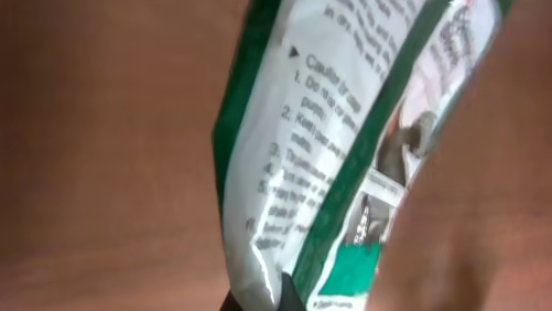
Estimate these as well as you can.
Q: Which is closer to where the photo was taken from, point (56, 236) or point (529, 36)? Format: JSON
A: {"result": "point (56, 236)"}
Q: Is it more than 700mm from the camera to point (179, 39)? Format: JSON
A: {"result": false}
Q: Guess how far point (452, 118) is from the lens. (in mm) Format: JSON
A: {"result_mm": 499}
